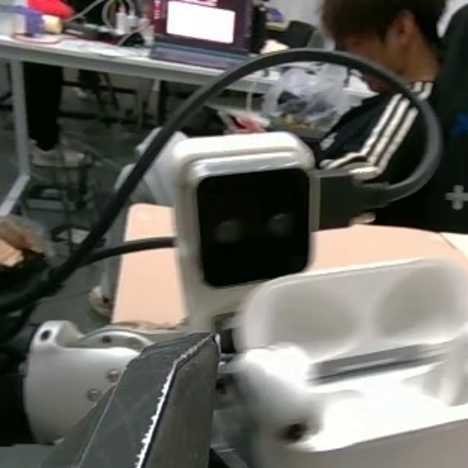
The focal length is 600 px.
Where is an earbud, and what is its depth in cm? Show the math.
Pixel: (274, 375)
Edges: (247, 402), (312, 386)
Size in the image = sqrt((312 - 247)^2 + (402 - 386)^2) = 67 px
Physical size: about 1.5 cm
Distance = focal length * physical size / size in the image = 600 * 1.5 / 67 = 13.4 cm
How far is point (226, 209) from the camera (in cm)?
18.6
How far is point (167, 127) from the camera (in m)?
0.218
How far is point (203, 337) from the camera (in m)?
0.096
